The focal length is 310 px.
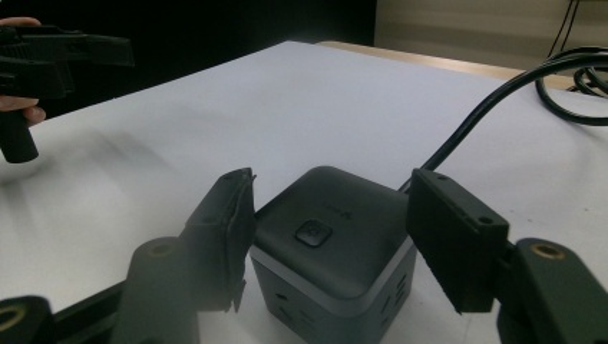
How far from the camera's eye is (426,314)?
15.0cm

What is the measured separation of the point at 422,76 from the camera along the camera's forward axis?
0.39 meters

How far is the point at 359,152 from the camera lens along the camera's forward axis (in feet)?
0.88

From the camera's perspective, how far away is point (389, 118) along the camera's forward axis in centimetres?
30.9

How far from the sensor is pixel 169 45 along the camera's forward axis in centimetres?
65.3

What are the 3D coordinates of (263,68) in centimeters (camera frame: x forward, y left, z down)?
(48.1, 6.1, -16.2)

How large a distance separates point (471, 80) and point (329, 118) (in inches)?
7.05

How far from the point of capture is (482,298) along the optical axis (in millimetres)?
70

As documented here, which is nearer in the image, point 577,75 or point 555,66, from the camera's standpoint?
point 555,66

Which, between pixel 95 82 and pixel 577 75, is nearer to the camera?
pixel 577 75

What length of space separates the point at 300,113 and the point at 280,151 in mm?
74

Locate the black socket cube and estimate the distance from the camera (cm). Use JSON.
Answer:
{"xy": [333, 244], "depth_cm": 11.7}

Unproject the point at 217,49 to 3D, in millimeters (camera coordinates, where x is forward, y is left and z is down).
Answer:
(734, 203, -292)

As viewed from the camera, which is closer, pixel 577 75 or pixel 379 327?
pixel 379 327

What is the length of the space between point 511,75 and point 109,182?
0.48 m

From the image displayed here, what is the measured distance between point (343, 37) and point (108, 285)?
3.567ft

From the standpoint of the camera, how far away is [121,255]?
203mm

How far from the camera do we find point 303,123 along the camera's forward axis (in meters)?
0.32
